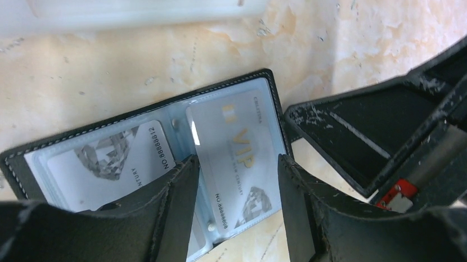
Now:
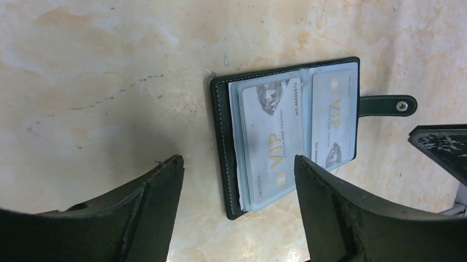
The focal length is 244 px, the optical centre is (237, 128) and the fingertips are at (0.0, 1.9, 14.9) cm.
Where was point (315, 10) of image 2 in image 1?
[179, 62]
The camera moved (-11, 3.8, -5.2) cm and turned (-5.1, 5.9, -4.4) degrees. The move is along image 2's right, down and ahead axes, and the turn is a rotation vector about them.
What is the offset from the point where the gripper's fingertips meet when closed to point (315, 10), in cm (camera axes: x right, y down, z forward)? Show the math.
Match in image 1: (179, 62)
Lens distortion: small
With the camera's turn undone = (179, 62) rotated by (5.1, -5.9, 4.4) degrees = (156, 30)
Shift in x = 156 − 315 = -159 px
Pixels from centre = 156 − 237 = -81 px
Depth = (focal length × move right − pixels from centre × move ahead) ÷ shift = (244 × (-11) − (-81) × (-5.2)) ÷ (-159) = (-2684 − 421.2) ÷ (-159) = -3105.2 ÷ (-159) = 19.5 cm
Right of the camera ≈ 6.3 cm
Down from the camera ≈ -9.6 cm
Offset = (right, down, depth) − fingertips = (6.3, -9.6, 19.5) − (0.0, 1.9, 14.9) = (6.3, -11.5, 4.6) cm
Between the fingers? no
